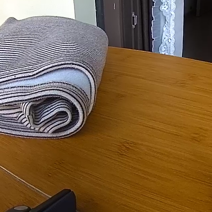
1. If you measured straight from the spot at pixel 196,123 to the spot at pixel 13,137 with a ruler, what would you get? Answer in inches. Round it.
7in
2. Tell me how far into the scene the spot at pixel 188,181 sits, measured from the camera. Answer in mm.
158mm
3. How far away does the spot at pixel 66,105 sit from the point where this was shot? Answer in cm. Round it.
20cm
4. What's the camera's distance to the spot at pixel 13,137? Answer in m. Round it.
0.22m
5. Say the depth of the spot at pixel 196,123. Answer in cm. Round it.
21cm
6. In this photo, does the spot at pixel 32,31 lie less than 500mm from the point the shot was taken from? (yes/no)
yes
